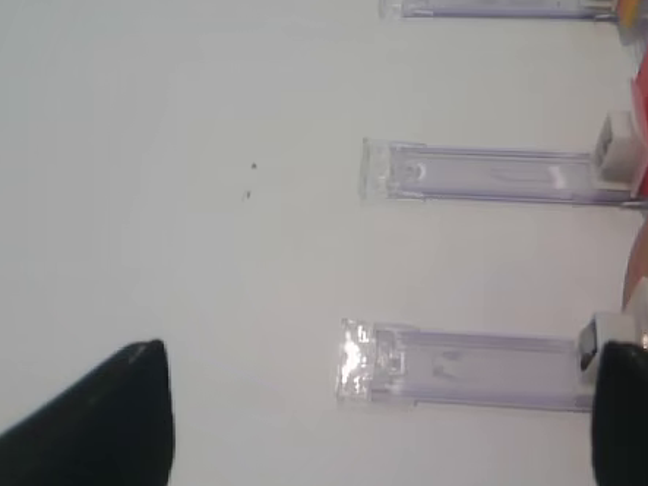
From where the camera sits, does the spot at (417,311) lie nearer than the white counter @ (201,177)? Yep
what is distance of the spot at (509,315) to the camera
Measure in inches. 13.6 inches
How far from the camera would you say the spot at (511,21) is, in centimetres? 45.8 centimetres
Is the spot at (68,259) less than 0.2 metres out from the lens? Nope
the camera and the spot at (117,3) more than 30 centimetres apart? Yep
